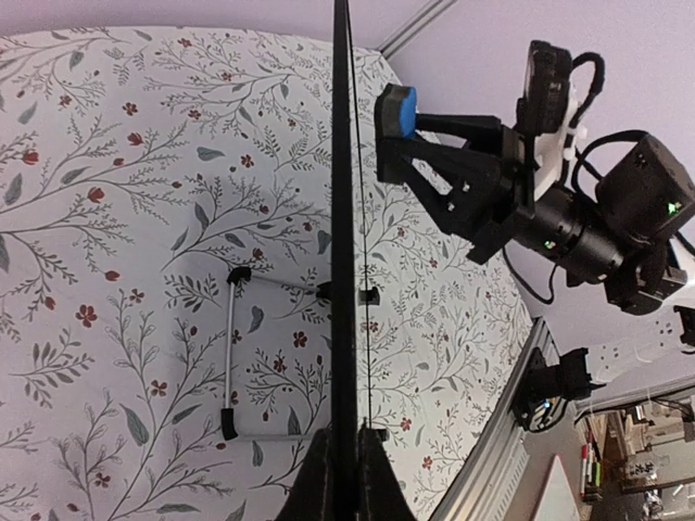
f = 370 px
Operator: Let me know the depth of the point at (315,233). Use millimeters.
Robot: Roughly 417 millimeters
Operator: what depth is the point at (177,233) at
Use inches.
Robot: Roughly 12.1 inches
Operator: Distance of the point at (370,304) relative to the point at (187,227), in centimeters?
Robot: Roughly 22.5 centimeters
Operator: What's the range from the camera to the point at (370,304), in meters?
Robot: Roughly 0.432 meters
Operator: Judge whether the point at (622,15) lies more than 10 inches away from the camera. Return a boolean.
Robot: True
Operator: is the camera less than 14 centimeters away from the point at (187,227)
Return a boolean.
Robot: False
